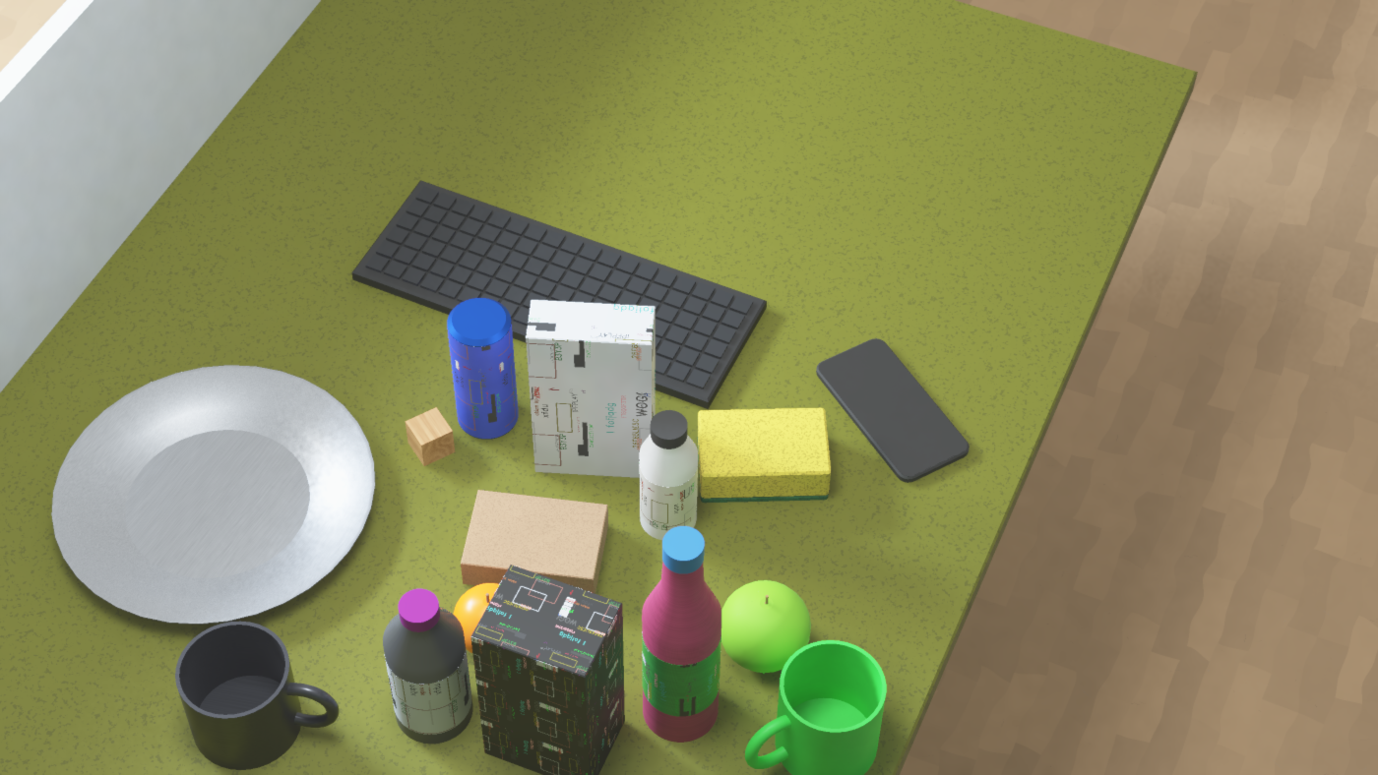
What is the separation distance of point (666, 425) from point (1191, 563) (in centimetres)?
104.4

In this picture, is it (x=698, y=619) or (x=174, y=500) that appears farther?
(x=174, y=500)

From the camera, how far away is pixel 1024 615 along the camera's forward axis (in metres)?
2.56

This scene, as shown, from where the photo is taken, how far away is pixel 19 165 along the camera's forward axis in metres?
1.87

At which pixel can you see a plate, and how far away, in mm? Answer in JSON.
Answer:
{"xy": [213, 494], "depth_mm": 1885}

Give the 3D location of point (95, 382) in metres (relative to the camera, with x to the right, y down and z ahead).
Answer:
(-0.525, -0.005, 1.964)

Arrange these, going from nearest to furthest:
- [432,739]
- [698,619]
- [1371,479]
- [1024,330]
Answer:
1. [698,619]
2. [432,739]
3. [1024,330]
4. [1371,479]

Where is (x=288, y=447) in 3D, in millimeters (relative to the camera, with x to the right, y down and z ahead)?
(-345, 51, 1916)

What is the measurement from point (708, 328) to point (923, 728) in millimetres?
687

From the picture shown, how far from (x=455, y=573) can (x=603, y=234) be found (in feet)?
1.31

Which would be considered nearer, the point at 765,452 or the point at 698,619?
the point at 698,619

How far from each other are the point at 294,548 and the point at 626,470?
0.939ft

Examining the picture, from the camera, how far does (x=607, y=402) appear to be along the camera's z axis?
1827mm

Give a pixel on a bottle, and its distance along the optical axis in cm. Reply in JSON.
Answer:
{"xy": [667, 475], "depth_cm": 179.5}

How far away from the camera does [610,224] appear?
2.09 meters

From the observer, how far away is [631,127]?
7.128ft

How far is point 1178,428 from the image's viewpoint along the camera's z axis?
2.73m

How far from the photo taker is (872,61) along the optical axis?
223.6 centimetres

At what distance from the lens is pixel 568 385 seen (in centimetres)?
181.1
